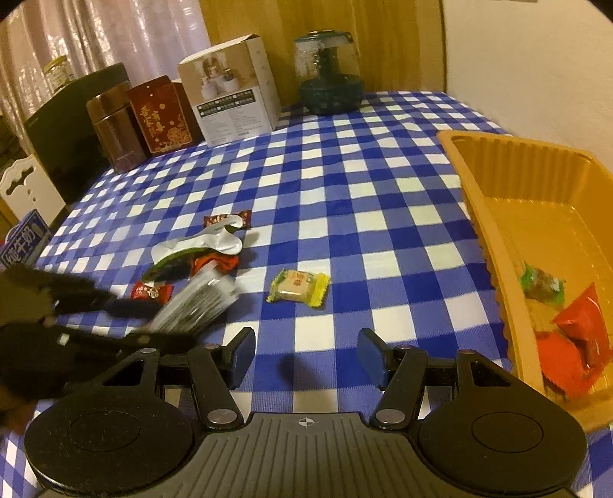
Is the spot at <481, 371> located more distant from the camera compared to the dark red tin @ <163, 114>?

No

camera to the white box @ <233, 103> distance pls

434 millimetres

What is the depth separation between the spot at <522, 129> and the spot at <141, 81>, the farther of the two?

793 millimetres

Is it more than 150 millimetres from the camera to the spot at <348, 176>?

Yes

